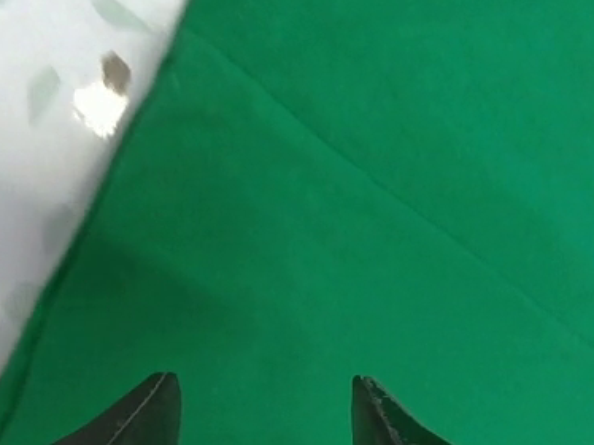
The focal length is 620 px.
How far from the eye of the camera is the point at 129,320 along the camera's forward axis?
0.580 feet

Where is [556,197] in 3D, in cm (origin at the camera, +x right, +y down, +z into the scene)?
(10.2, -0.9, 24.4)

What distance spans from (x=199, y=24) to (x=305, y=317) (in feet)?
0.31

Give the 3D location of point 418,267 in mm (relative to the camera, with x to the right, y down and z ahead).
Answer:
(43, 16, 220)

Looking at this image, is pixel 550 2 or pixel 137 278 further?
pixel 550 2

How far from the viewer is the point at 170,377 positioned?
13.8cm

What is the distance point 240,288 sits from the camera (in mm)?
191

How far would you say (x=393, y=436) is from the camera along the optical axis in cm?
9.9

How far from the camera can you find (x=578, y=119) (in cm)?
24.1

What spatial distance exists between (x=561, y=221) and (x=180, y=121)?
15.8cm

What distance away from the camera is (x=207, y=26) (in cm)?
17.6

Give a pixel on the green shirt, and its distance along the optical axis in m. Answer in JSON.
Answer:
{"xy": [494, 137], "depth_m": 0.226}

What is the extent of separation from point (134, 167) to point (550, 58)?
0.508ft

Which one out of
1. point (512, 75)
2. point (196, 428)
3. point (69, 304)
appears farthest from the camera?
point (512, 75)

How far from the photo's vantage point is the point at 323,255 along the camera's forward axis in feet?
0.66

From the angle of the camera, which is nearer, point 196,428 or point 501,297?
point 196,428

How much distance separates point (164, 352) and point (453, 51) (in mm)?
135

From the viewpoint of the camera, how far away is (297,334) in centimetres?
20.2
